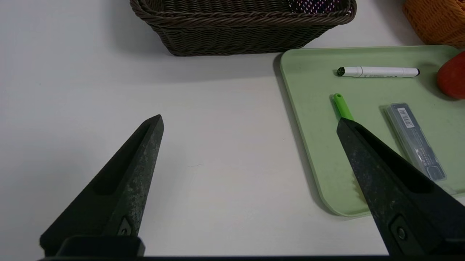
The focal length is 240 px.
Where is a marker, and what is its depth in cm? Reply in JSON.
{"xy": [360, 71], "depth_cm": 38.3}
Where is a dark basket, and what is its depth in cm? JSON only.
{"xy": [204, 27], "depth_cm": 27.7}
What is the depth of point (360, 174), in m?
0.106
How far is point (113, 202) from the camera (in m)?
0.072
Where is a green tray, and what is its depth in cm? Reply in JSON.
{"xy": [310, 65], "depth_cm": 39.1}
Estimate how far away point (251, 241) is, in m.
0.267
